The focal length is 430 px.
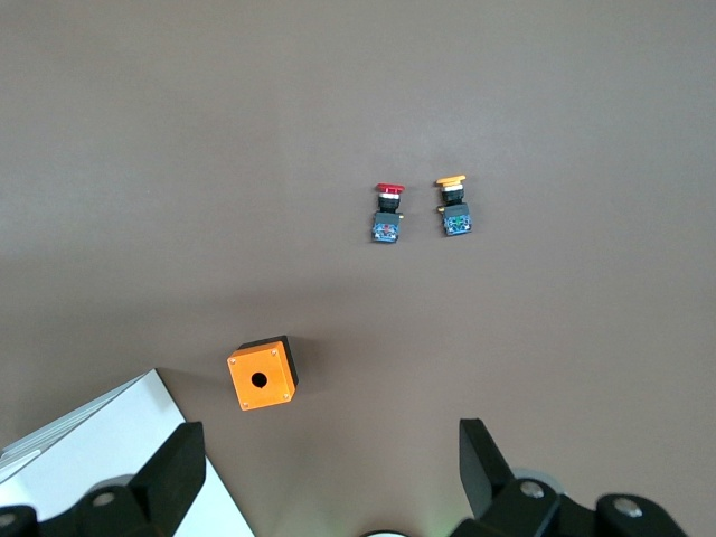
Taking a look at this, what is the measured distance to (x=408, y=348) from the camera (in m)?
0.64

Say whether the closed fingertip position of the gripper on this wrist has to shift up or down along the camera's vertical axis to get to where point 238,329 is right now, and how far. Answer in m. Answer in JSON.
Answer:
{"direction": "down", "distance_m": 0.028}

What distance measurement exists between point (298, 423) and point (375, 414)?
11.9 centimetres

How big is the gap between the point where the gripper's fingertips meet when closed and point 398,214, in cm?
44.7

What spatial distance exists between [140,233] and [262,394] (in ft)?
0.96

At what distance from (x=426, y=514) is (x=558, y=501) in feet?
2.17

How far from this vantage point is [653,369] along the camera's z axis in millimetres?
624

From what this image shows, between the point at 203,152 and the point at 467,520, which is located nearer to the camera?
the point at 467,520

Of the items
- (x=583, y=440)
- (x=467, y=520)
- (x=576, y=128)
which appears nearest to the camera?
(x=467, y=520)

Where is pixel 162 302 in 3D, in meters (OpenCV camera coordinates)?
(-0.293, 0.048, 0.639)

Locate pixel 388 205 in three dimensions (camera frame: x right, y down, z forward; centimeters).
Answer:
(3.8, -8.7, 58.3)

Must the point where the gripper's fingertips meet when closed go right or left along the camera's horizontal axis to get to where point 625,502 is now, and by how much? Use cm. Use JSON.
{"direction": "right", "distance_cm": 7.0}

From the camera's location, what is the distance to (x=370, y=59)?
578 millimetres

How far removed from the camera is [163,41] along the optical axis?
58.6 centimetres

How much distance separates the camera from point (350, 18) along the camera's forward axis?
22.47 inches

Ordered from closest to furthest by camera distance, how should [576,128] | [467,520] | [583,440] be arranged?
[467,520] → [576,128] → [583,440]

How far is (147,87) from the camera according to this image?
596 mm

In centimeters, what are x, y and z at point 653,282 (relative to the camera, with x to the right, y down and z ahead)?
(41.4, 1.7, 60.5)

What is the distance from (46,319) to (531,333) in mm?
724

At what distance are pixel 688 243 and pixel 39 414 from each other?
1.00 metres

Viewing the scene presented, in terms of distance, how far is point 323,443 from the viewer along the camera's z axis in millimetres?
661

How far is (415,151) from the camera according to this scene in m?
0.59

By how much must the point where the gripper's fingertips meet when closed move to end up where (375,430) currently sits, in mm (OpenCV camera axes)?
(33, 183, 491)

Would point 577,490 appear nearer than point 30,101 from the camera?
No

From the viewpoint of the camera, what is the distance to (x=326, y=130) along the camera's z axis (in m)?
0.59

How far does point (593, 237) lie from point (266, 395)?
50.1 centimetres

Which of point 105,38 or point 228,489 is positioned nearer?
point 105,38
